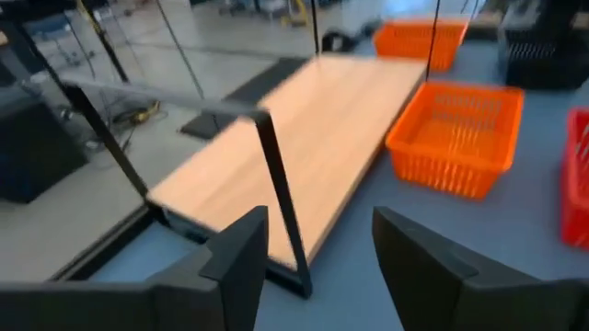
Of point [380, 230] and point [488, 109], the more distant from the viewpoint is point [488, 109].
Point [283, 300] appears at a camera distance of 0.26 m.
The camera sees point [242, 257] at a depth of 0.07 m.
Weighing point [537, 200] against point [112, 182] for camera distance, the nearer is point [537, 200].
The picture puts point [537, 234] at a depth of 0.26 m.
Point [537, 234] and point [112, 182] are 2.29 m apart.
